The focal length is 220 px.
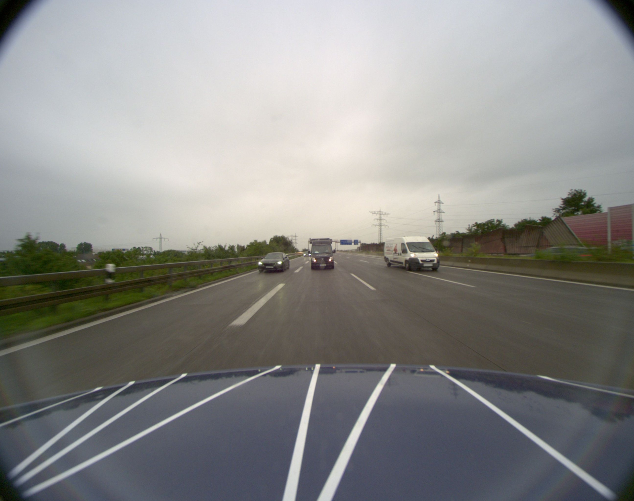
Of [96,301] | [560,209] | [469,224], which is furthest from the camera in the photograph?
[469,224]

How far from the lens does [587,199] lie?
114 feet

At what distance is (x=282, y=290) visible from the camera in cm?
969

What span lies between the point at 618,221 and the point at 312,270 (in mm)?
33289

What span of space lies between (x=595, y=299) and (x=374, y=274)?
897 cm

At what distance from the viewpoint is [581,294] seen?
722cm

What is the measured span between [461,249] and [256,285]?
52747 mm

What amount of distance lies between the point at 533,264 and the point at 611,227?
25458 mm

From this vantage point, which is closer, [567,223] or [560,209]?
[567,223]

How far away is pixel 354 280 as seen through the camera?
11.8 meters

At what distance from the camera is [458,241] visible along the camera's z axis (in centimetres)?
5156

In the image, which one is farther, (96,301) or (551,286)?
(551,286)

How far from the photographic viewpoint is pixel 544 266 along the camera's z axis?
10605 mm

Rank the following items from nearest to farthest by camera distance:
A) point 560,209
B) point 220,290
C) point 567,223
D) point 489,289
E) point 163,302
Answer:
1. point 163,302
2. point 489,289
3. point 220,290
4. point 567,223
5. point 560,209

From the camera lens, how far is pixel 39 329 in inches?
188

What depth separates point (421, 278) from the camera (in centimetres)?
1171

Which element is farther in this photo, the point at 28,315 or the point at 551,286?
the point at 551,286

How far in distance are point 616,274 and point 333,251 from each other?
16.2 metres

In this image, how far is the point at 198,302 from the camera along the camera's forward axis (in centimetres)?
761

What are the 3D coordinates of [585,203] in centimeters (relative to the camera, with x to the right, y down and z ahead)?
(4184, -774, 3487)

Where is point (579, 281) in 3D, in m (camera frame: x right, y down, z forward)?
(10.55, 1.15, 8.98)

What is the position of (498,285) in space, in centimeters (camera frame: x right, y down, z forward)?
(751, 135, 926)

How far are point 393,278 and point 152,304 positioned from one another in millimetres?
10949
